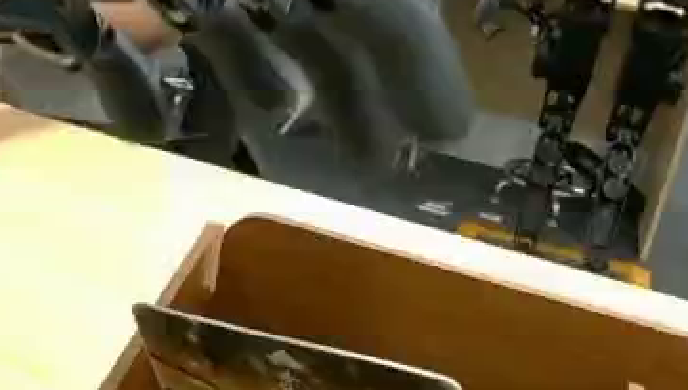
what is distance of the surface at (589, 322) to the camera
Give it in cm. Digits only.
16.4
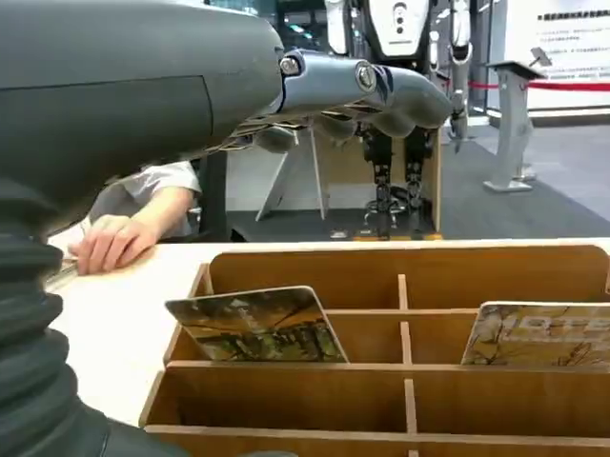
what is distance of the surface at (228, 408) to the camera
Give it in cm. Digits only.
16.1
